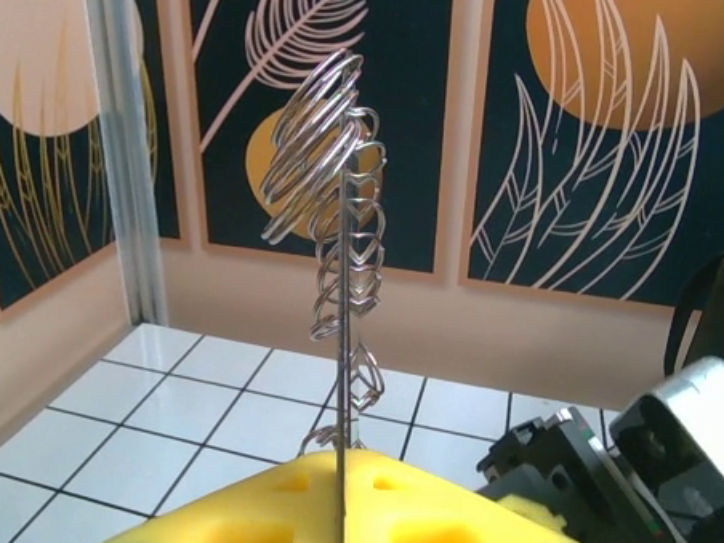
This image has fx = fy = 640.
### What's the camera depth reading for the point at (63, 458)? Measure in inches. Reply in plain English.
Along the camera's viewing axis, the point at (63, 458) is 24.7 inches out.

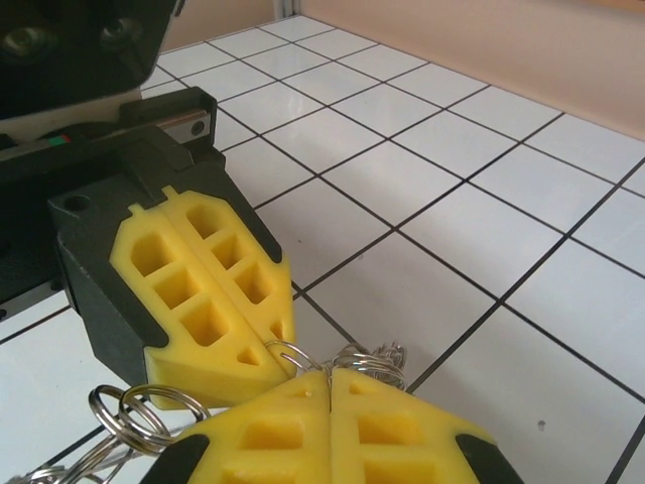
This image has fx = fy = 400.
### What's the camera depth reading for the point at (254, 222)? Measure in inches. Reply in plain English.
Along the camera's viewing axis, the point at (254, 222) is 5.0 inches out.

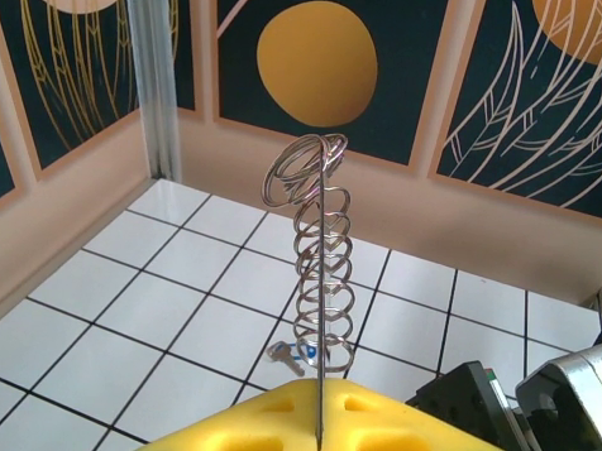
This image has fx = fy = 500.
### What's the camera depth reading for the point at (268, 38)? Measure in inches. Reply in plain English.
Along the camera's viewing axis, the point at (268, 38) is 27.5 inches out.

